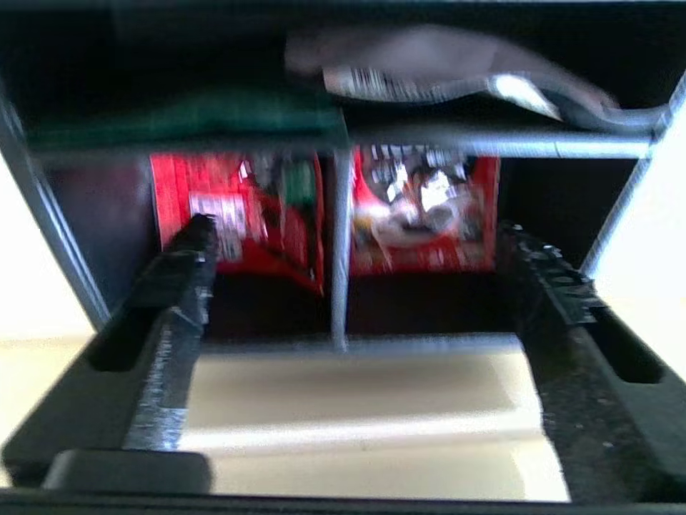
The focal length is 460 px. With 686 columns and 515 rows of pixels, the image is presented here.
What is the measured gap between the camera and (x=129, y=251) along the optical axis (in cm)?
16.3

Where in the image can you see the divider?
(342, 242)

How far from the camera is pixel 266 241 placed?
0.634ft

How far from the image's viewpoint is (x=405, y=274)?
8.07 inches

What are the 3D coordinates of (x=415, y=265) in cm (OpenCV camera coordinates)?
(3.2, 0.3, 20.5)

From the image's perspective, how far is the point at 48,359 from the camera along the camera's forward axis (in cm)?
21.7

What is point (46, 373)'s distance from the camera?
215 mm

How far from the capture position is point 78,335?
0.714 ft

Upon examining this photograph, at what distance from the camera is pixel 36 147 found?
0.107 meters

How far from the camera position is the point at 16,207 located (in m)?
0.188

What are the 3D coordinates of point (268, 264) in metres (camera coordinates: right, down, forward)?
(-0.033, 0.003, 0.198)
